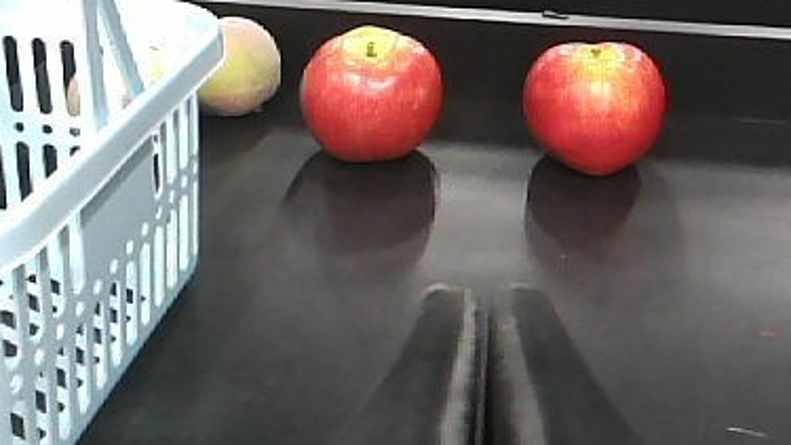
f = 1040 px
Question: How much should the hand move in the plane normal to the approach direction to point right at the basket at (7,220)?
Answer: left: 16.0cm, down: 9.5cm

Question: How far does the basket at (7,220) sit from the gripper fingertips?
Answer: 29.0cm

